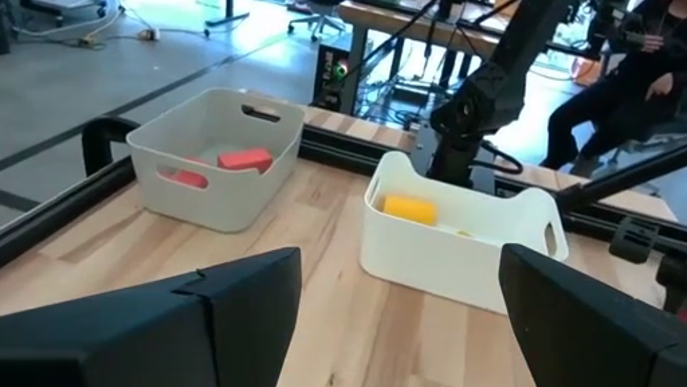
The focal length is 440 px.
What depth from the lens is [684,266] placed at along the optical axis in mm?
379

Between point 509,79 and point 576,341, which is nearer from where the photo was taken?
point 576,341

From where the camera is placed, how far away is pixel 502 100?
1.654 feet

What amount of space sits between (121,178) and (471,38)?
1590 millimetres

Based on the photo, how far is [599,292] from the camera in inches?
2.94

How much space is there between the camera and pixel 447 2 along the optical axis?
1.77m

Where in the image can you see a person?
(672, 38)

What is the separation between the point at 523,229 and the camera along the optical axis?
50.1 cm

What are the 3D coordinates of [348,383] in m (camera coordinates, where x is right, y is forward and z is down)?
(0.004, 0.346, 0.151)

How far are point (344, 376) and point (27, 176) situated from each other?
6.860ft

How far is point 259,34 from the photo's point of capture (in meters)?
4.34

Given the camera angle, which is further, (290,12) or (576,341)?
(290,12)

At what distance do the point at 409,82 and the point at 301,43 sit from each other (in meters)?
1.66

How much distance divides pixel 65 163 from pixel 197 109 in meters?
1.84

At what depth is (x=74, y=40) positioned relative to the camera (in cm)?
339.7

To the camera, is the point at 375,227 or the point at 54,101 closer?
the point at 375,227

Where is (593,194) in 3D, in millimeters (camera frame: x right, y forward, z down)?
(328, 552, 1)

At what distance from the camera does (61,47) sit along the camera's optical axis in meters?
3.29
